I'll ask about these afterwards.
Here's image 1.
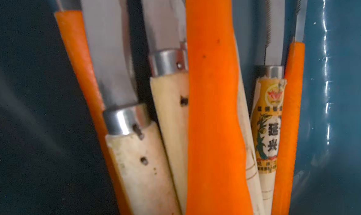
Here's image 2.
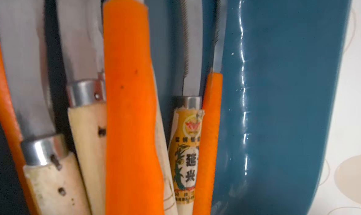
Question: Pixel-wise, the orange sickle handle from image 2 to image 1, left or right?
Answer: Right

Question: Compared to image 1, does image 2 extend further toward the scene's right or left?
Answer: Right

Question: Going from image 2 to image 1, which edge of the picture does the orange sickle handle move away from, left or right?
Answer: Left

